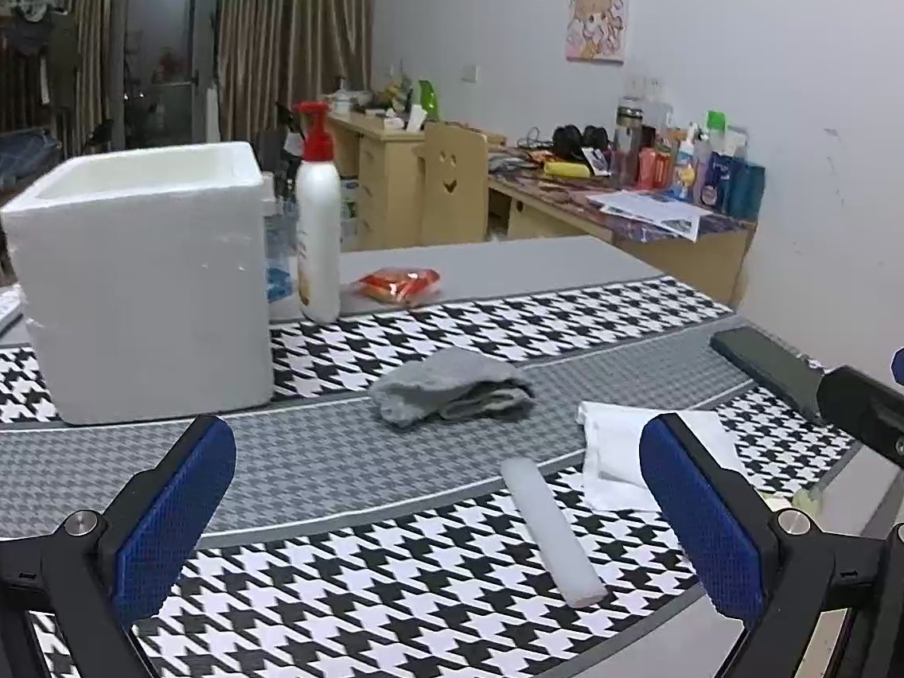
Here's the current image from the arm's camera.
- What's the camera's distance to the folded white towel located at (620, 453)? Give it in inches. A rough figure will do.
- It's roughly 11 inches from the lens.
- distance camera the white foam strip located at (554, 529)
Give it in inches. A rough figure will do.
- Its depth is about 9 inches.
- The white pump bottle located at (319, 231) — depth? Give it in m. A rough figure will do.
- Estimated at 0.42 meters.
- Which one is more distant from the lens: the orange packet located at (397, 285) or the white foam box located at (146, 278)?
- It's the orange packet.
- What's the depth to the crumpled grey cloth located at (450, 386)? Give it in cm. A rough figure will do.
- Roughly 32 centimeters.
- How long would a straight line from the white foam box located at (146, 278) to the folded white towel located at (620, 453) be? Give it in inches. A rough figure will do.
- They're about 12 inches apart.
